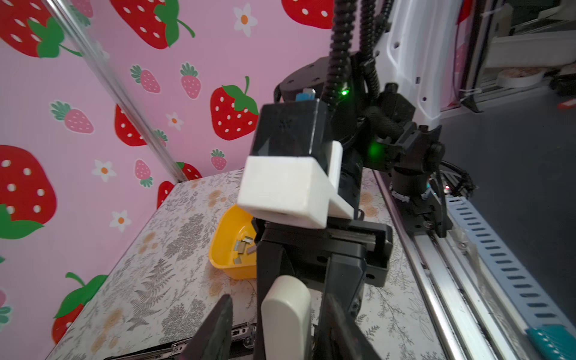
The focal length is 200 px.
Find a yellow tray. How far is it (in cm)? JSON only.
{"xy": [235, 228], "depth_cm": 48.2}
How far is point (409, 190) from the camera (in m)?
0.386
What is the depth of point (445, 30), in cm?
25.6
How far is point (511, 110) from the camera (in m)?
0.513
